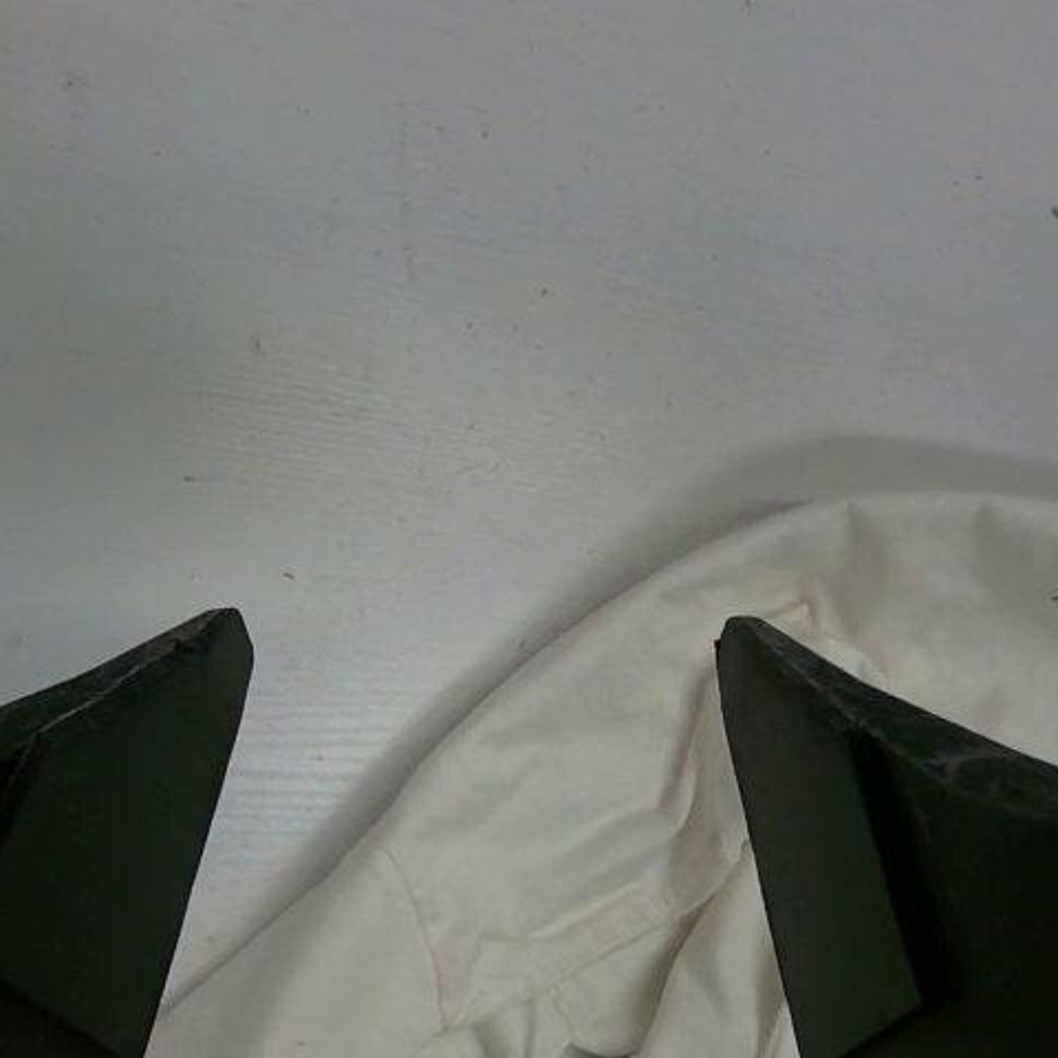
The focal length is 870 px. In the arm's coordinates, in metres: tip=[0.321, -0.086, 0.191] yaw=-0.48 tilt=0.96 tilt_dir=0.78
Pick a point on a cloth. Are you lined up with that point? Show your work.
Cloth: pixel (554, 898)
Where the gripper would land if it went straight down: (304, 588)
Error right in the image ~ 0.093 m
Error up in the image ~ -0.121 m
Image right, in the arm's axes = (cos(yaw), sin(yaw)) = (cos(-0.48), sin(-0.48)) = (0.887, -0.462)
Image up, in the arm's axes = (-sin(yaw), cos(yaw)) = (0.462, 0.887)
Move = error right * image right + error up * image up = 0.093 * (0.887, -0.462) + (-0.121) * (0.462, 0.887) = (0.027, -0.150) m
Target = tip + move = (0.321, -0.086) + (0.027, -0.150) = (0.348, -0.236) m
Distance to move = sqrt(0.027**2 + (-0.150)**2) = 0.152 m
Lined up (within 0.02 m)? 0.152 >= 0.02, so no
